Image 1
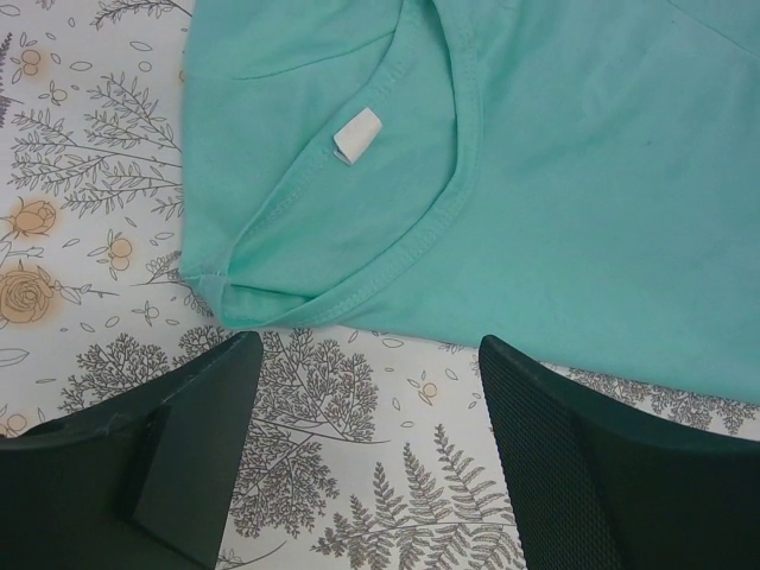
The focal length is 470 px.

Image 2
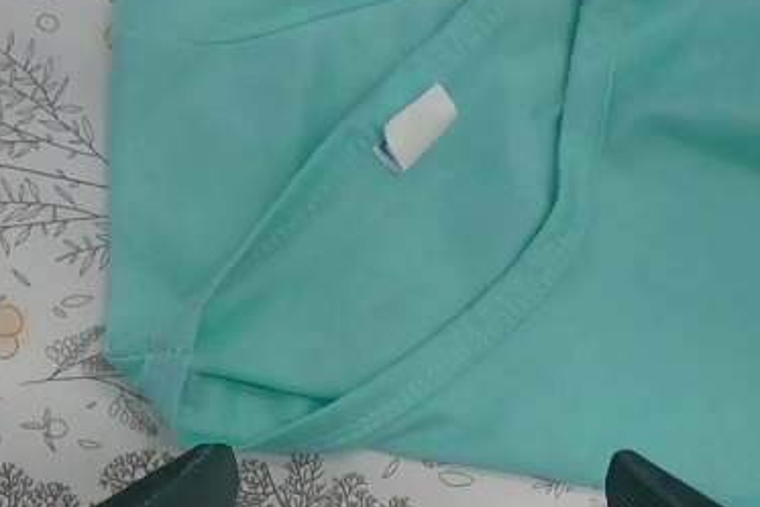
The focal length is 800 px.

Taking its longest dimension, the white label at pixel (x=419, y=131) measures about 3 cm.
